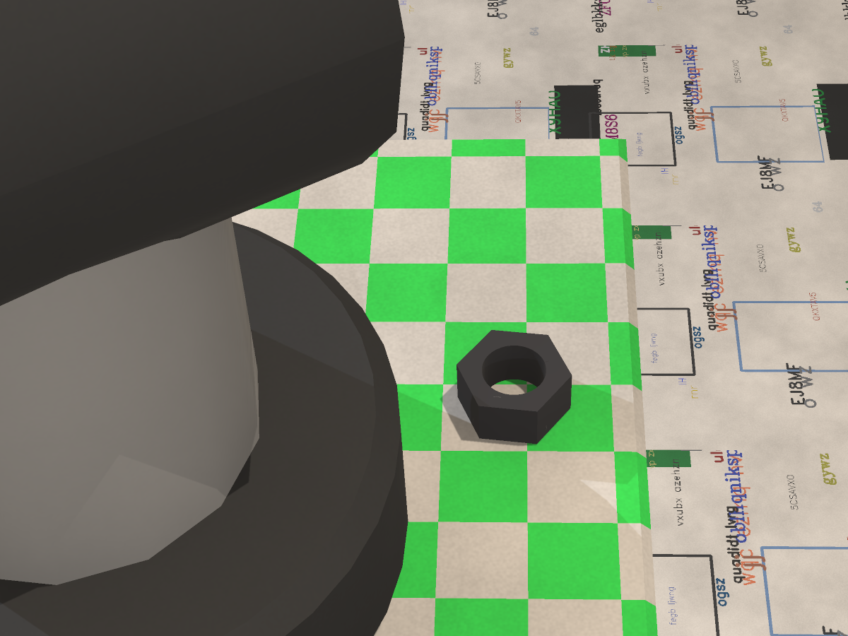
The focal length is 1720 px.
grip width for the nut @ (514, 364): 0.9 in
estimated depth of the nut @ (514, 364): 13.3 in
